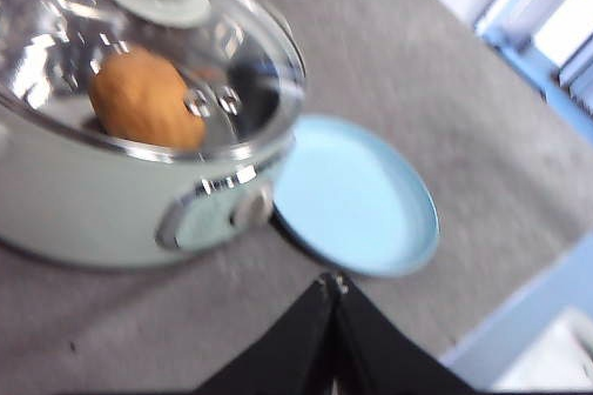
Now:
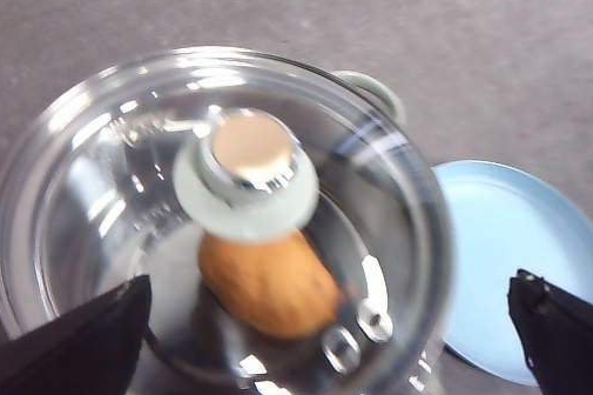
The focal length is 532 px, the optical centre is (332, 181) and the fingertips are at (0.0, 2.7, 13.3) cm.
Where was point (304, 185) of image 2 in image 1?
[198, 3]
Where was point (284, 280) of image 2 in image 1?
[162, 95]
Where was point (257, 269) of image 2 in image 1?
[141, 86]
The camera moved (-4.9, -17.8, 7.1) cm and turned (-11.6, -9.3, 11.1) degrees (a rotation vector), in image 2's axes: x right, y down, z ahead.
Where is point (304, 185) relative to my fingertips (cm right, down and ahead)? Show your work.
In image 1: (198, 3)
Lens distortion: small
With the camera's turn undone = (198, 3) rotated by (11.6, 9.3, -11.1) degrees = (235, -95)
Shift in y = -95 - 185 = -280 px
Pixels from centre = -95 - 181 = -276 px
Depth = (focal length × move down - pixels from centre × move ahead) / shift = (532 × (-17.8) - (-276) × 7.1) / (-280) = (-9469.6 - (-1959.6)) / (-280) = -7510 / (-280) = 26.8 cm
Right of the camera = (x - centre x) × depth / focal length = (304 - 332) × 26.8 / 532 = -1.4 cm
Down from the camera = (y - centre y) × depth / focal length = (185 - 181) × 26.8 / 532 = 0.2 cm
Offset = (right, down, depth) - fingertips = (-1.4, 0.2, 26.8) - (0.0, 2.7, 13.3) = (-1.4, -2.5, 13.5) cm
Between the fingers? no
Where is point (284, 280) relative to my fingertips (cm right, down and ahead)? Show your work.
In image 1: (162, 95)
Lens distortion: small
With the camera's turn undone = (162, 95) rotated by (11.6, 9.3, -11.1) degrees = (223, 13)
Shift in y = 13 - 280 = -267 px
Pixels from centre = 13 - 181 = -168 px
Depth = (focal length × move down - pixels from centre × move ahead) / shift = (532 × (-17.8) - (-168) × 7.1) / (-267) = (-9469.6 - (-1192.8)) / (-267) = -8276.8 / (-267) = 31.0 cm
Right of the camera = (x - centre x) × depth / focal length = (284 - 332) × 31.0 / 532 = -2.8 cm
Down from the camera = (y - centre y) × depth / focal length = (280 - 181) × 31.0 / 532 = 5.8 cm
Offset = (right, down, depth) - fingertips = (-2.8, 5.8, 31.0) - (0.0, 2.7, 13.3) = (-2.8, 3.1, 17.7) cm
Between the fingers? no
